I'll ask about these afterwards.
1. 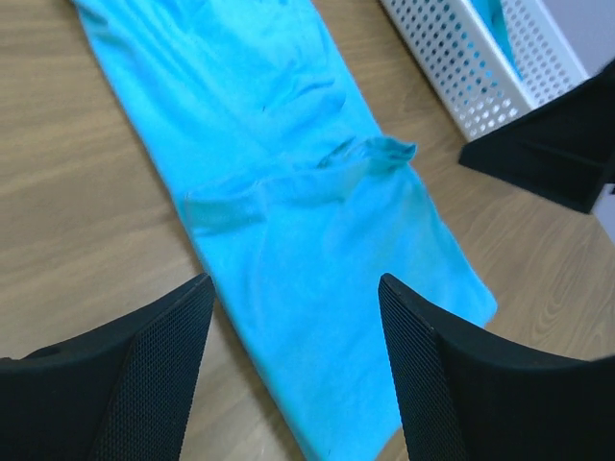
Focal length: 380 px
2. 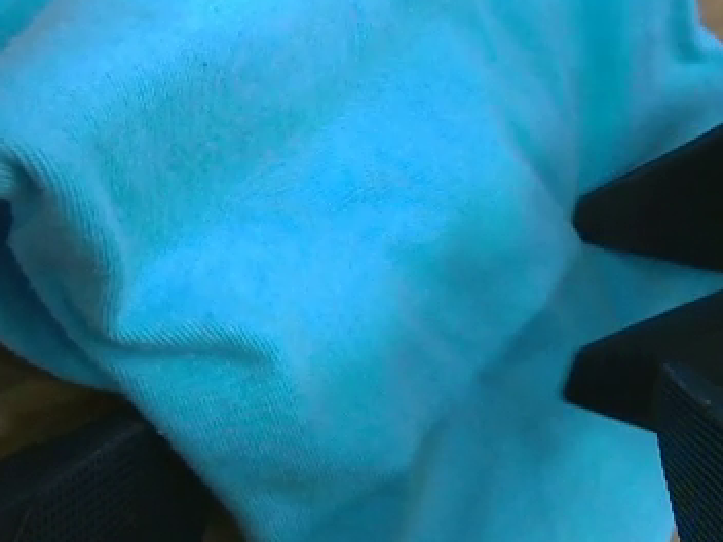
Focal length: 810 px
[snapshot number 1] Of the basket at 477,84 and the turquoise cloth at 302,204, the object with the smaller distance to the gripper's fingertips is the turquoise cloth.
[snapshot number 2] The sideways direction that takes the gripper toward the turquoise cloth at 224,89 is left.
